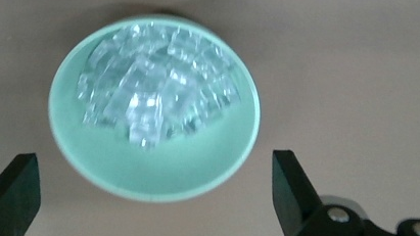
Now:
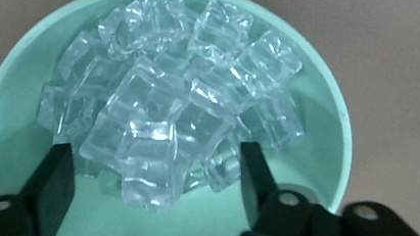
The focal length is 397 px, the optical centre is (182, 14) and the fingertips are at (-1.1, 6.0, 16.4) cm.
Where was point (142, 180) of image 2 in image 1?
[141, 129]
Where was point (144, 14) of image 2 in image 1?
[141, 32]
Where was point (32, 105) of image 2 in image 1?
[74, 85]
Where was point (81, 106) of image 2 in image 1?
[104, 85]
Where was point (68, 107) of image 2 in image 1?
[97, 86]
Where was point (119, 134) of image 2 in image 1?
[127, 101]
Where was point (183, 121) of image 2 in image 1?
[165, 94]
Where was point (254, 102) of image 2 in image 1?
[208, 83]
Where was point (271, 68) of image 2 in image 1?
[216, 63]
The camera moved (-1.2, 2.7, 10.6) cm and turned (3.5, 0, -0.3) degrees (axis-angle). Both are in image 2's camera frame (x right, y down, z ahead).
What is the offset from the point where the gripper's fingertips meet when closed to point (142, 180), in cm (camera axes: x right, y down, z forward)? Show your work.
Match in image 1: (141, 129)
Lens distortion: small
Without the rotation = (141, 129) rotated by (-3.5, 0, 0.3) degrees = (140, 156)
Parallax in y = 156 - 180 = -24 px
Pixels from centre = 156 - 14 = 142 px
Depth = (focal length * move down - pixels from centre * move ahead) / parallax = (397 * 2.7 - 142 * 10.6) / (-24) = (1071.9 - 1505.2) / (-24) = -433.3 / (-24) = 18.1 cm
Right of the camera = (x - centre x) * depth / focal length = (142 - 182) * 18.1 / 397 = -1.8 cm
Down from the camera = (y - centre y) * depth / focal length = (180 - 14) * 18.1 / 397 = 7.6 cm
Offset = (right, down, depth) - fingertips = (-1.8, 7.6, 18.1) - (-1.1, 6.0, 16.4) = (-0.7, 1.6, 1.7) cm
If I closed now, would that point be between the fingertips? no
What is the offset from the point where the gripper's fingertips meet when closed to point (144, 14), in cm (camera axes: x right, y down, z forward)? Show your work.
Match in image 1: (141, 32)
Lens distortion: small
Without the rotation = (141, 32) rotated by (-3.5, 0, 0.3) degrees = (141, 56)
Parallax in y = 56 - 14 = 42 px
Pixels from centre = 56 - 14 = 42 px
Depth = (focal length * move down - pixels from centre * move ahead) / parallax = (397 * 2.7 - 42 * 10.6) / 42 = (1071.9 - 445.2) / 42 = 626.7 / 42 = 14.9 cm
Right of the camera = (x - centre x) * depth / focal length = (144 - 182) * 14.9 / 397 = -1.4 cm
Down from the camera = (y - centre y) * depth / focal length = (14 - 14) * 14.9 / 397 = 0.0 cm
Offset = (right, down, depth) - fingertips = (-1.4, 0.0, 14.9) - (-1.1, 6.0, 16.4) = (-0.3, -6.0, -1.5) cm
If I closed now, would that point be between the fingertips? no
